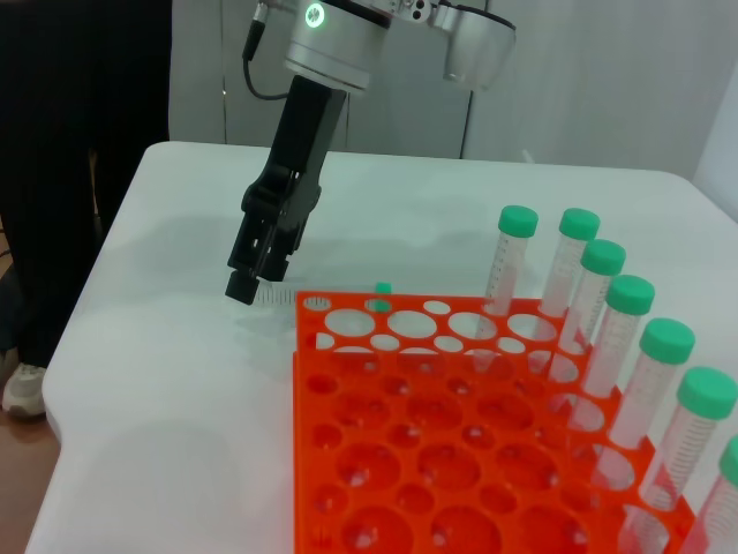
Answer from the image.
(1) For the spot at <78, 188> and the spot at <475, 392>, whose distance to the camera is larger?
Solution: spot at <78, 188>
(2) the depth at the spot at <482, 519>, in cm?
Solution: 29.6
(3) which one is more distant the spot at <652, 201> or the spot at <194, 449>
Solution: spot at <652, 201>
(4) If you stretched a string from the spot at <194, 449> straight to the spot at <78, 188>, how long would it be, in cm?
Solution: 100.7
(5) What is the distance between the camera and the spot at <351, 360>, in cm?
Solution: 37.5
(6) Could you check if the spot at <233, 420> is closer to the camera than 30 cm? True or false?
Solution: false
